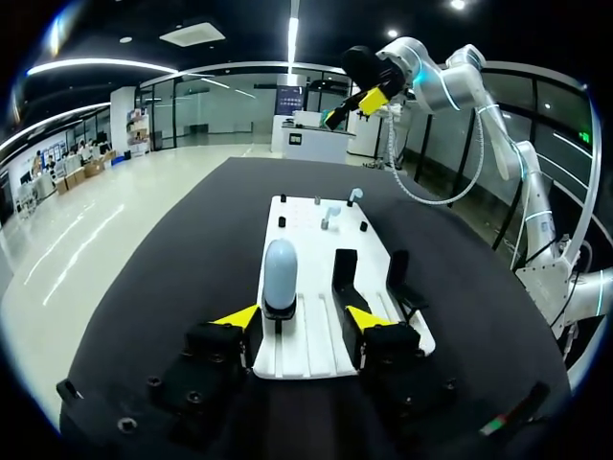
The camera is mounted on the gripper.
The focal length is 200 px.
1. How far are the point at (399, 108) and the case at (280, 278) from each other?
roughly 3.20 meters
2. The case at (280, 278) is it farther from camera than the point at (399, 108)? Return a boolean.
false
3. Given 0.09 meters, is the point at (138, 253) nearer the camera than that? Return a boolean.
false
4. Estimate how far from the lens the point at (164, 101) is.
roughly 3.16 meters
5. Determine whether the point at (214, 80) or the point at (363, 71) is closer to the camera.
the point at (363, 71)
